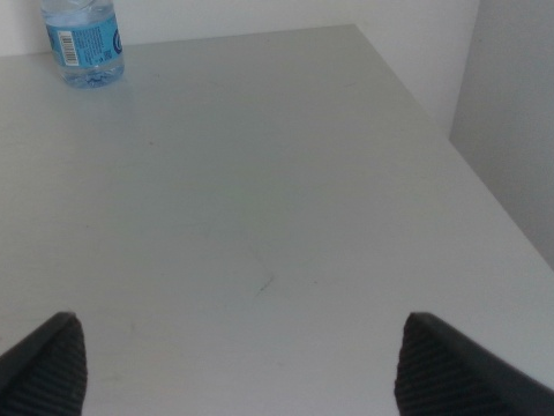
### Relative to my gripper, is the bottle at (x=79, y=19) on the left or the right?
Left, I think.

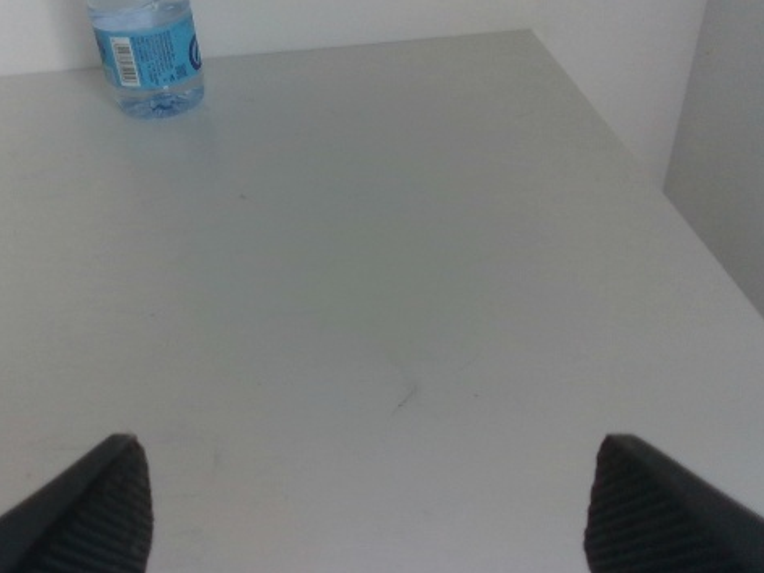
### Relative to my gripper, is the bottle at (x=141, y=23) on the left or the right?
Left, I think.

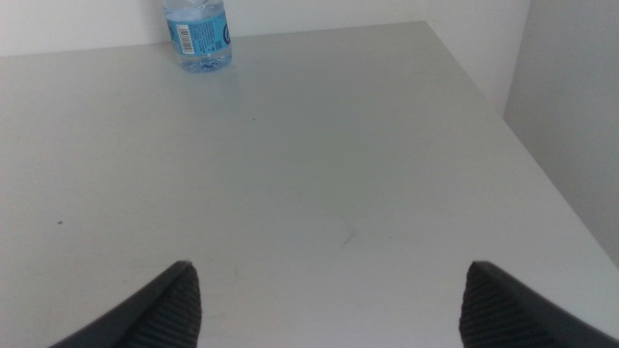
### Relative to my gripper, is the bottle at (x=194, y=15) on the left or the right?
Left, I think.

